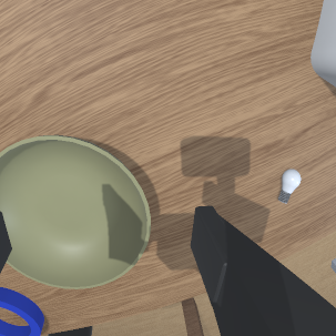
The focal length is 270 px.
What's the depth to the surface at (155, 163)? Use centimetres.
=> about 24.0 cm
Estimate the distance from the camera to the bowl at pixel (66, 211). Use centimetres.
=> about 24.1 cm
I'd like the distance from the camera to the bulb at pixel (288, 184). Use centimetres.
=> about 24.9 cm
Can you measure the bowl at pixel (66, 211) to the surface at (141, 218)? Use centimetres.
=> about 7.6 cm
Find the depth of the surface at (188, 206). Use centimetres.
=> about 26.1 cm
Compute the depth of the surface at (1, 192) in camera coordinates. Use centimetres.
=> about 20.8 cm
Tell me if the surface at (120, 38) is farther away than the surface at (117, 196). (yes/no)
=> no
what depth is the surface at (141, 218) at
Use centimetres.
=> about 22.5 cm
